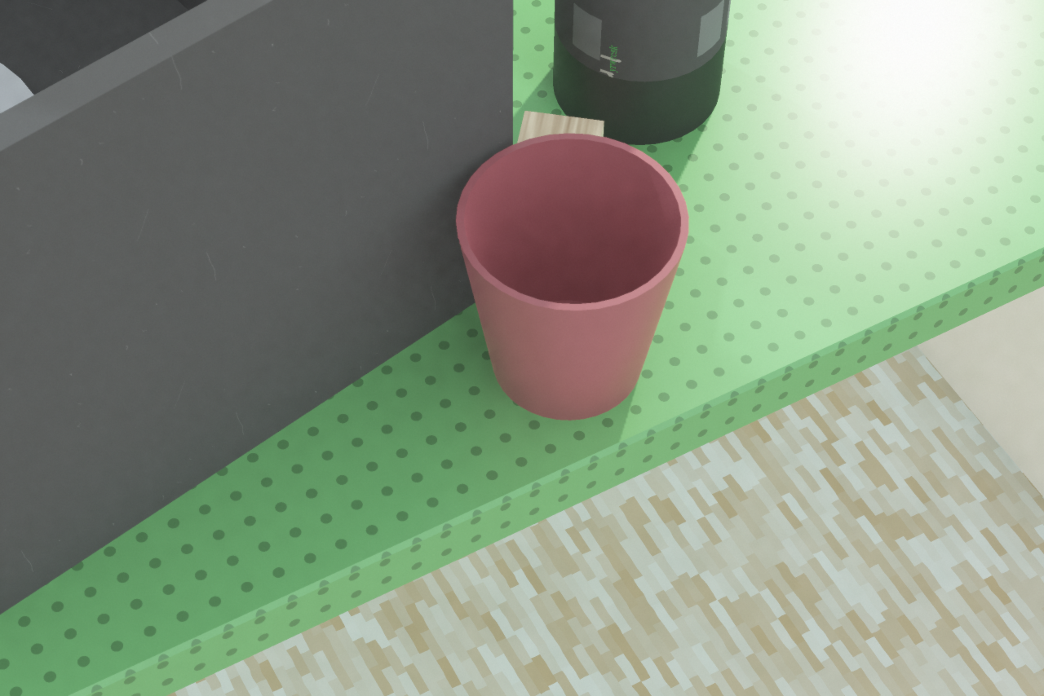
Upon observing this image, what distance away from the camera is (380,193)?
0.763 m

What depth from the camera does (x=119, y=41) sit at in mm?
947

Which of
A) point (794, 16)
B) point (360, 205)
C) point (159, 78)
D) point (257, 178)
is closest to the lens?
point (159, 78)

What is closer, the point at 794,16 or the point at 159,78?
the point at 159,78

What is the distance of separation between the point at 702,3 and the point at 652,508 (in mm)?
878

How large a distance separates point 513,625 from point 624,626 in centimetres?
8.7

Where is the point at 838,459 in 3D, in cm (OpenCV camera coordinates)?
(26.3, 9.3, 172.0)

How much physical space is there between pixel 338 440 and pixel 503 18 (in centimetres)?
18.4

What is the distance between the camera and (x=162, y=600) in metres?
0.774

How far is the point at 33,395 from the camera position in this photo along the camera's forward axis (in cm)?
70.0

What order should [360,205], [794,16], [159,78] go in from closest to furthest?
[159,78] → [360,205] → [794,16]

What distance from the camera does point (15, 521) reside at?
0.739 meters

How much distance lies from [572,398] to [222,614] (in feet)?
0.519

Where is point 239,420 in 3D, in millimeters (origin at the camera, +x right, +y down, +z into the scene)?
(-109, 28, 796)

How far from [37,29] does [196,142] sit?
1.027 feet

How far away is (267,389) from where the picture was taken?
2.610 ft

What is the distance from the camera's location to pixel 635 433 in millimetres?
821

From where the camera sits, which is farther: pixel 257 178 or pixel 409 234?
pixel 409 234

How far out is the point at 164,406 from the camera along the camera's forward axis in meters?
0.756

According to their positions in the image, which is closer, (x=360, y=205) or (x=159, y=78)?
(x=159, y=78)

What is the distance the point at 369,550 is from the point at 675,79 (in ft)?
0.817

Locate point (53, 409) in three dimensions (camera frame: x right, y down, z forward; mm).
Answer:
(-162, 21, 712)

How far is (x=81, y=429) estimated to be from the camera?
2.396 feet
